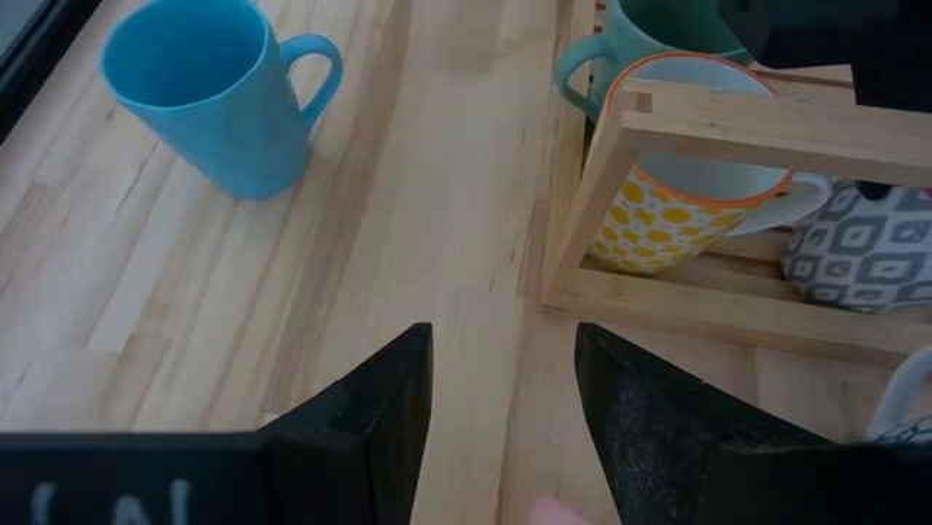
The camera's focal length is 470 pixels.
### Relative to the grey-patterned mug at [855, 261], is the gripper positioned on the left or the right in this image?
left

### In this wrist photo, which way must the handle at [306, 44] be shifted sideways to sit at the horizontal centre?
right

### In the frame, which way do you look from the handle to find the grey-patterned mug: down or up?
down

